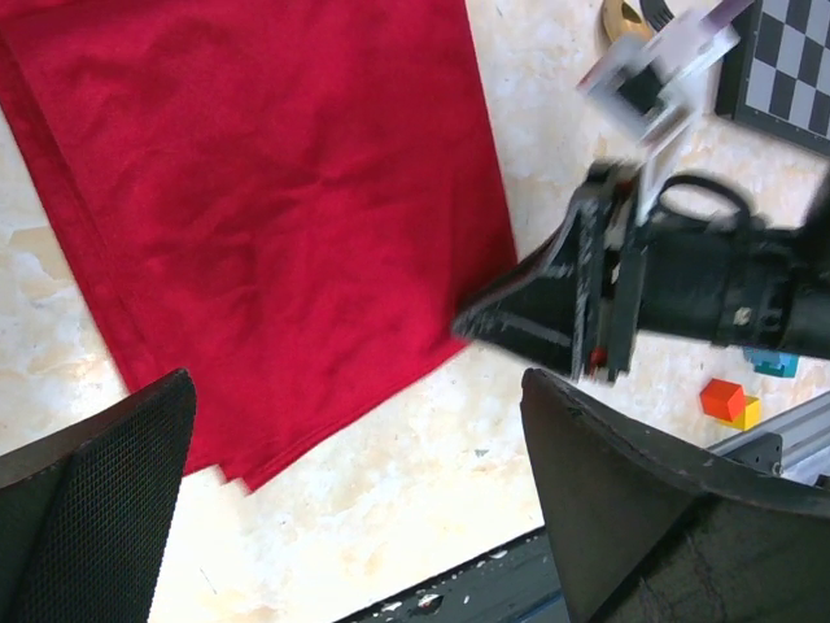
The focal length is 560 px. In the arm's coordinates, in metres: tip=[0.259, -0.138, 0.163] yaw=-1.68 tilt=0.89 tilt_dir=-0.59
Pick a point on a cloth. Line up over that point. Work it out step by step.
Cloth: at (254, 142)
Where the gripper would land: (210, 322)
Gap right in the picture: about 0.023 m
Gap up in the picture: about 0.089 m
Picture right, in the arm's axes = (cos(yaw), sin(yaw)) = (cos(-1.68), sin(-1.68)) = (-0.109, -0.994)
Picture up, in the arm's axes = (-sin(yaw), cos(yaw)) = (0.994, -0.109)
Move = gap right * picture right + gap up * picture up = 0.023 * (-0.109, -0.994) + 0.089 * (0.994, -0.109) = (0.086, -0.033) m
Target = tip + move = (0.259, -0.138) + (0.086, -0.033) = (0.345, -0.171) m
Distance to move = sqrt(0.086^2 + (-0.033)^2) = 0.092 m
Lined up already (within 0.02 m)? 0.092 >= 0.02, so no
